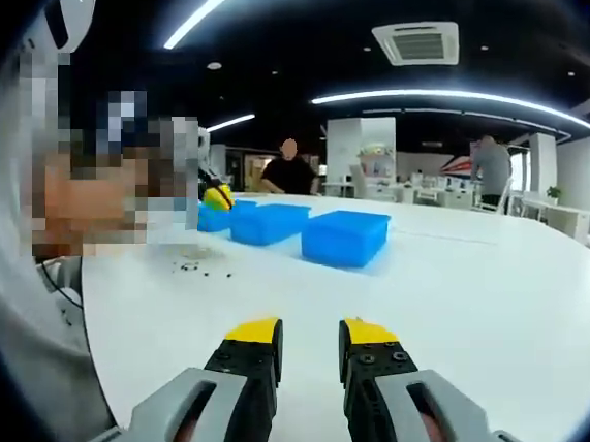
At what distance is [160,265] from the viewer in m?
0.300

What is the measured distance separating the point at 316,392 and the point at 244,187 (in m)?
4.895

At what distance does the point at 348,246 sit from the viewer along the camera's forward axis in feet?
0.992

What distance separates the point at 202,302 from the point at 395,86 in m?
4.020

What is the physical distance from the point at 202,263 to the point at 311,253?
0.176m

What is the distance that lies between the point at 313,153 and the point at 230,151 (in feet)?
6.194

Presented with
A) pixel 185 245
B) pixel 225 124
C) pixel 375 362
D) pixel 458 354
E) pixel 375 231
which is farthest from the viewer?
pixel 225 124

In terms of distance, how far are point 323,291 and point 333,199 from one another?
93.0cm

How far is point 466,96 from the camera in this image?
2.622 metres

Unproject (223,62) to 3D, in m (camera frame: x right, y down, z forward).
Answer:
(-1.107, -2.327, 2.469)

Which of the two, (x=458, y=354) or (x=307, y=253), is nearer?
(x=458, y=354)

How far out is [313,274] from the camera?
0.950ft

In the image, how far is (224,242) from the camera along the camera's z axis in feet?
1.412

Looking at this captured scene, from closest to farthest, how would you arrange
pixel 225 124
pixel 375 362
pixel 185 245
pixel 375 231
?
pixel 375 362 < pixel 375 231 < pixel 185 245 < pixel 225 124

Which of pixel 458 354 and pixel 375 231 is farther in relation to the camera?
pixel 375 231

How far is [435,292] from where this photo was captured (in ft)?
0.695

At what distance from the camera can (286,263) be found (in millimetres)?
324

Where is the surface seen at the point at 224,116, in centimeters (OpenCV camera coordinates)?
(-169.7, -245.5, 453.5)

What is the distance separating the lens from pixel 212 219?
501 millimetres

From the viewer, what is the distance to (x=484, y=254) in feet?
0.969

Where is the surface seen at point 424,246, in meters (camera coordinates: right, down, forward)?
(0.255, 0.052, 0.376)

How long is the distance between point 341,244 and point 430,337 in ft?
0.610

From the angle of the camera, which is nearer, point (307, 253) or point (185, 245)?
point (307, 253)
